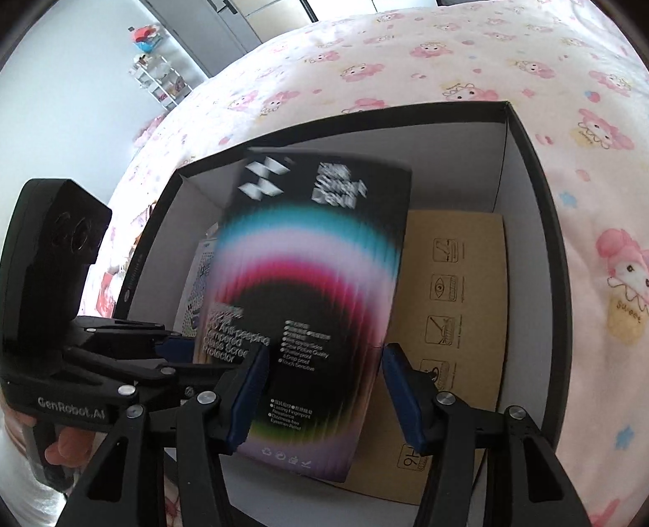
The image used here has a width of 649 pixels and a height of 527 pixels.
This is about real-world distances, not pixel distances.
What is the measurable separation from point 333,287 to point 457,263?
0.081 meters

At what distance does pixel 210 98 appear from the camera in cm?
64.6

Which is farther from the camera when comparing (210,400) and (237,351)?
(237,351)

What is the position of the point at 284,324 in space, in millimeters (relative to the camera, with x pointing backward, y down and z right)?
(-123, 30, -20)

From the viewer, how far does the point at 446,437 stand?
54mm

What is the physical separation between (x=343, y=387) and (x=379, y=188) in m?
0.102

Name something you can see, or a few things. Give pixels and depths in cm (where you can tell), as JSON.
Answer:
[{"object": "open black container", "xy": [532, 161]}, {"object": "white shelf rack", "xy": [159, 78]}, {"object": "flat brown carton", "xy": [457, 287], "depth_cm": 13.9}, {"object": "black screen-protector box", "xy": [315, 287], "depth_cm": 12.5}]

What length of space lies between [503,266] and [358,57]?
19.16 inches

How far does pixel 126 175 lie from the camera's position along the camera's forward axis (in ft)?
2.407

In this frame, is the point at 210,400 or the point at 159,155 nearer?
the point at 210,400

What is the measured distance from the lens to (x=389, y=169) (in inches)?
5.29

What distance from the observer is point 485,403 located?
0.346 ft

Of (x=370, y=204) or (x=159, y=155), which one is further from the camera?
(x=159, y=155)

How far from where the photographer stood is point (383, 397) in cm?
12.6

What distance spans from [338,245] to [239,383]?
0.079 metres

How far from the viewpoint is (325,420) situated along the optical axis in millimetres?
106

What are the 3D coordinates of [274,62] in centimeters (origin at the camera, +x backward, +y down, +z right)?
(-54.6, -55.7, -13.5)

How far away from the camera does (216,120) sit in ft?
1.606
